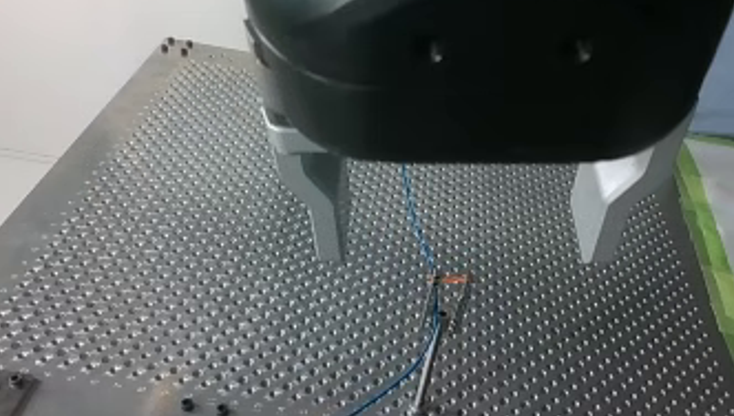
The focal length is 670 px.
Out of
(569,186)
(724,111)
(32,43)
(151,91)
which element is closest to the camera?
(569,186)

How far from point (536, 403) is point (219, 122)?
1.862 feet

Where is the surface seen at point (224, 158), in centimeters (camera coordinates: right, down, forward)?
(-18.2, -6.4, 87.6)

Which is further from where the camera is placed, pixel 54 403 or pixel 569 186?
pixel 569 186

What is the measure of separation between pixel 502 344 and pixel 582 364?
3.24 inches

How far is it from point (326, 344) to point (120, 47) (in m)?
1.25

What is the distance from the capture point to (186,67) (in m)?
1.06

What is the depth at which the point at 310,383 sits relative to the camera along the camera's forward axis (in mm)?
614

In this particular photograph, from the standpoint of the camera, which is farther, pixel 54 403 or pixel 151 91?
pixel 151 91

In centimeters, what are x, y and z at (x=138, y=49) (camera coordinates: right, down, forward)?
(-54.1, -37.5, 164.8)

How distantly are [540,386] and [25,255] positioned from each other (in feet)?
1.73

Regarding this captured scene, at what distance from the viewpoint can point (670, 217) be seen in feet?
2.91

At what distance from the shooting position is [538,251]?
0.80 metres

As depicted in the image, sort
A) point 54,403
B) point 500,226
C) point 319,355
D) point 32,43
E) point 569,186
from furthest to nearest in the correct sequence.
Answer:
point 32,43
point 569,186
point 500,226
point 319,355
point 54,403

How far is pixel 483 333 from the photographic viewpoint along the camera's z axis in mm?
685

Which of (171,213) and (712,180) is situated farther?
(712,180)

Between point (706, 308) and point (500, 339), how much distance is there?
0.27m

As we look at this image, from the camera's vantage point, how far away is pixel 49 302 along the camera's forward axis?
0.66m

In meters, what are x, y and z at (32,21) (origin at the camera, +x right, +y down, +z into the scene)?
(-0.780, -0.436, 1.640)

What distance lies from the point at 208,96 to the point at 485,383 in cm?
59.7

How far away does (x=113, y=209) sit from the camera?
2.540ft

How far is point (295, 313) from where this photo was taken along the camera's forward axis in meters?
0.68

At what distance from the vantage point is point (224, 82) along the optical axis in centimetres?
103.3
